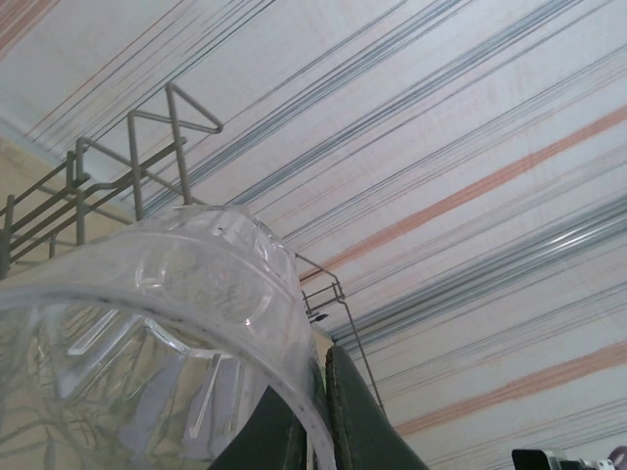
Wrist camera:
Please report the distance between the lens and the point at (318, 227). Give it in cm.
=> 71.1 centimeters.
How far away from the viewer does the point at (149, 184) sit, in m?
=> 0.560 meters.
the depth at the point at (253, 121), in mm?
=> 522 millimeters.
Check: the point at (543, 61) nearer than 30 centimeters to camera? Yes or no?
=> No.
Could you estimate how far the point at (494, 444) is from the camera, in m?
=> 0.766 meters.
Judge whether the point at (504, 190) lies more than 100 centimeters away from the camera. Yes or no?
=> No.
